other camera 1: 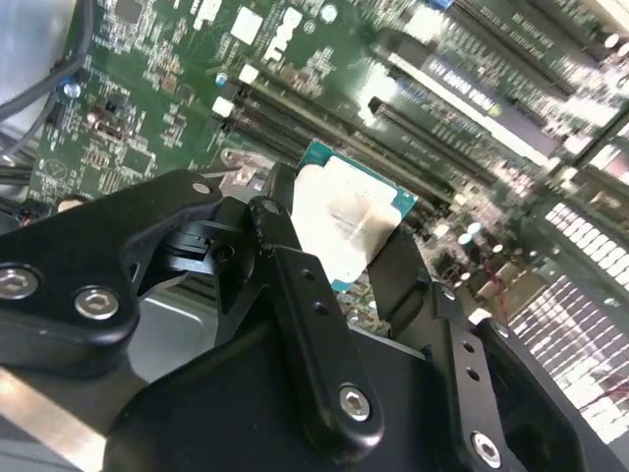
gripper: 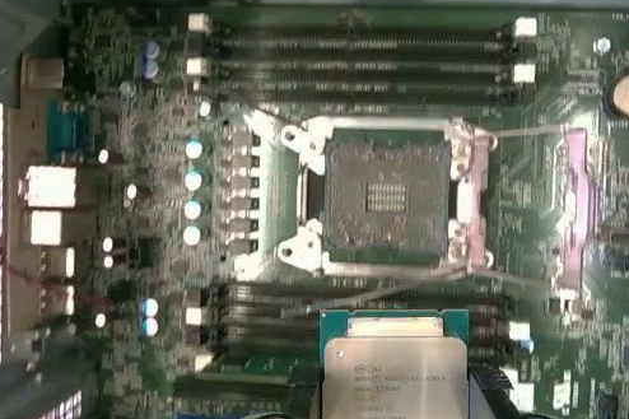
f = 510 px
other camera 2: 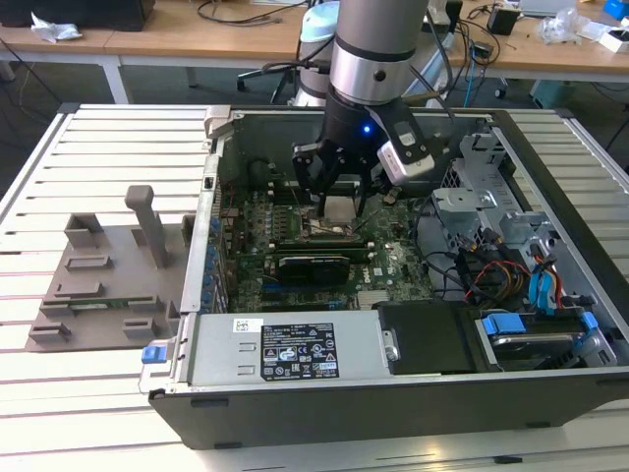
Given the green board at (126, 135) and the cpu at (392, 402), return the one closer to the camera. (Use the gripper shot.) cpu
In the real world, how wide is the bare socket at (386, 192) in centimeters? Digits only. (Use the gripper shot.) 5.9
